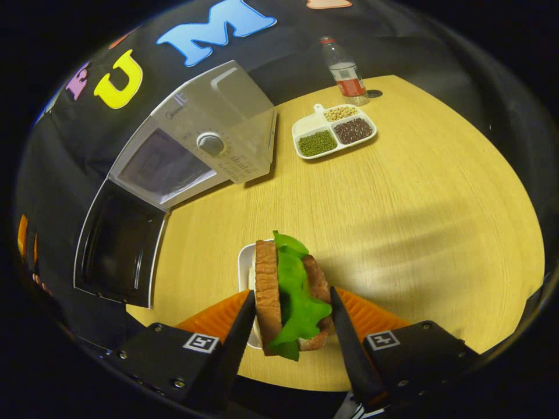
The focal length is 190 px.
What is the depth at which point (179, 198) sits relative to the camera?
0.481 meters

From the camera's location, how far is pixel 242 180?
1.138 feet

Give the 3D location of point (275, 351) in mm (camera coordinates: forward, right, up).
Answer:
(90, -4, -109)

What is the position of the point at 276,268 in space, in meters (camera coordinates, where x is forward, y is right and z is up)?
(0.126, -0.002, -0.047)

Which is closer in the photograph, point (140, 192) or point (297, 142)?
point (297, 142)

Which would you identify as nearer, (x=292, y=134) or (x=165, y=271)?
(x=292, y=134)

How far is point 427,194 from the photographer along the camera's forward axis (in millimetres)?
183

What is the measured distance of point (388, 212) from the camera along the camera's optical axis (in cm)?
20.4

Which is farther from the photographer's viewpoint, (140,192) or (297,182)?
(140,192)

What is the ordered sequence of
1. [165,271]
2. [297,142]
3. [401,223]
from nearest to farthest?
1. [401,223]
2. [297,142]
3. [165,271]

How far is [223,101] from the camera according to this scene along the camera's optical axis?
0.235 meters

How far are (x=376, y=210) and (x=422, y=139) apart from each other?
0.174 meters

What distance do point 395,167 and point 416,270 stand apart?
0.165 meters

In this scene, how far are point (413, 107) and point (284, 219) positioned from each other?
38.0 centimetres

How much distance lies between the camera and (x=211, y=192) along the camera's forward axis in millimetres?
439

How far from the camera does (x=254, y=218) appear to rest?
317 mm

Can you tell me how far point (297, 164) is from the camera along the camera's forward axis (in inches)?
12.87

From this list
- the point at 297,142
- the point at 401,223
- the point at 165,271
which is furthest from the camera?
the point at 165,271

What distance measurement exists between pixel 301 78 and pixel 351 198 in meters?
0.482

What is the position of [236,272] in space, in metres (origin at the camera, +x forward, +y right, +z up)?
(0.282, -0.071, -0.115)

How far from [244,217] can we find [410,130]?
354 mm

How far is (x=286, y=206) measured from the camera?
293mm

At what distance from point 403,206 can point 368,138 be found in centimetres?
14.3
